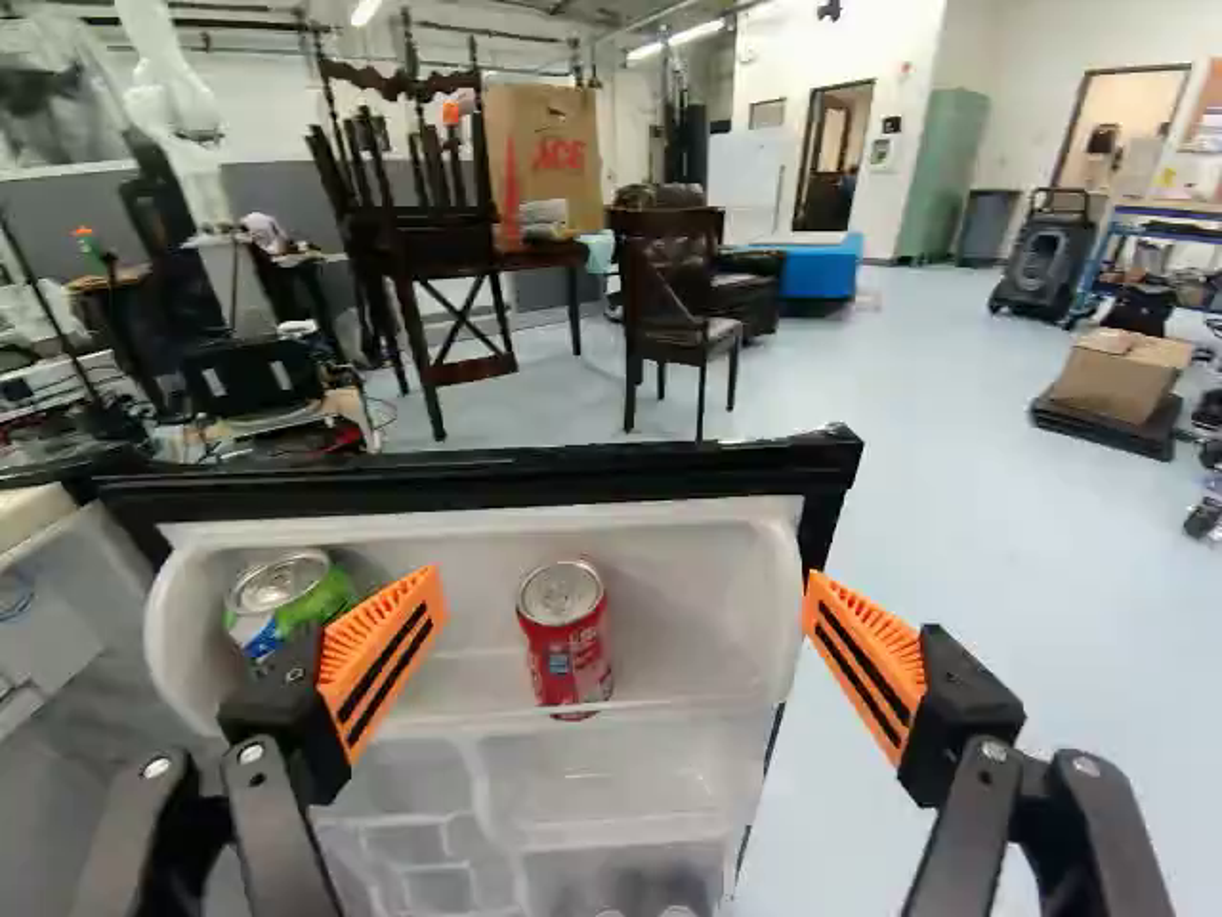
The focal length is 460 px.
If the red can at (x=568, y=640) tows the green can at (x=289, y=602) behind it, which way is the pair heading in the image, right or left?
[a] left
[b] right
b
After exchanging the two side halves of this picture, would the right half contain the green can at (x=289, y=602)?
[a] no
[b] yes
b
